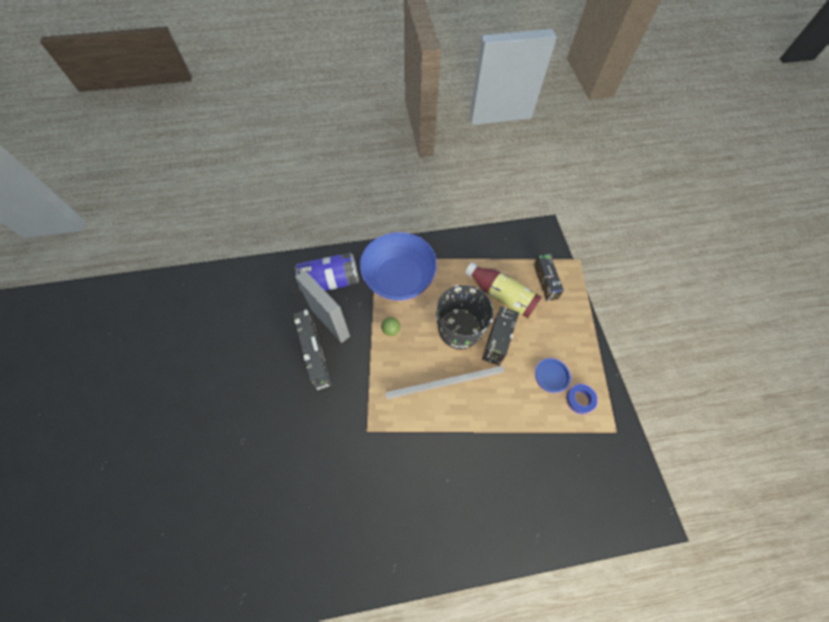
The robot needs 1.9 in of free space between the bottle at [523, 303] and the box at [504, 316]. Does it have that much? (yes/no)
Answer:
No.
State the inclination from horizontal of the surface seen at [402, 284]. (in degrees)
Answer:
0
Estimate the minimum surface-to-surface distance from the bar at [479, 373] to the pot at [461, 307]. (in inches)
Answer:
2.1
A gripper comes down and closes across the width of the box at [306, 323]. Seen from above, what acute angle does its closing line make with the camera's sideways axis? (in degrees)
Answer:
22
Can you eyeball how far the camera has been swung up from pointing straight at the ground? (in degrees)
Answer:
26
